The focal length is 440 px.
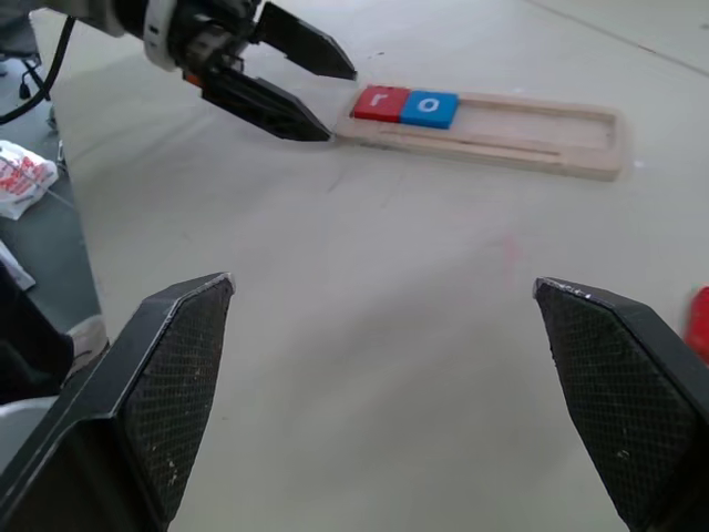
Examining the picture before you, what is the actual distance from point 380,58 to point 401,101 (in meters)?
0.072

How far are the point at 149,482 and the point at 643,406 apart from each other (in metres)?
0.073

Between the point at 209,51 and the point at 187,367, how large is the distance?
232 millimetres

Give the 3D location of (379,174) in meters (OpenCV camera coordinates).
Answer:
(0.018, -0.053, 0.255)

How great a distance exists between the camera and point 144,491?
6.0cm

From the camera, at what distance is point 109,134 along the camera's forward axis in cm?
33.5

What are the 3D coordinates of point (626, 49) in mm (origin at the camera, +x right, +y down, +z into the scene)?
(183, -142, 285)

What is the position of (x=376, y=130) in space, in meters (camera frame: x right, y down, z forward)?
(0.017, -0.085, 0.276)

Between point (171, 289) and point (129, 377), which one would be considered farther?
point (171, 289)

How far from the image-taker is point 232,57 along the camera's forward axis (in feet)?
0.860

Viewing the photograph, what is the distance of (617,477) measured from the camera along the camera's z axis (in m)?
0.070

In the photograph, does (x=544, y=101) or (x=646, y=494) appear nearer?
(x=646, y=494)

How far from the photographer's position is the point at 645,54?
0.277 metres

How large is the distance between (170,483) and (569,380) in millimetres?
75

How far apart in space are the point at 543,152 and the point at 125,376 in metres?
0.237

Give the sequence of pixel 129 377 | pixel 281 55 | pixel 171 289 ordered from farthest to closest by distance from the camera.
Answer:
1. pixel 281 55
2. pixel 171 289
3. pixel 129 377

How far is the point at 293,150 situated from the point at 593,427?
0.243 meters

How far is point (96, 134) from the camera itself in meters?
0.339

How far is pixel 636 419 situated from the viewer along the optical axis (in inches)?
2.60

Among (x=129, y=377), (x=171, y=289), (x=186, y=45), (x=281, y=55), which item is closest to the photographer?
(x=129, y=377)

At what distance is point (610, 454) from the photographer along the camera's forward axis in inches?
2.84

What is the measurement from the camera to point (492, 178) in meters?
0.238
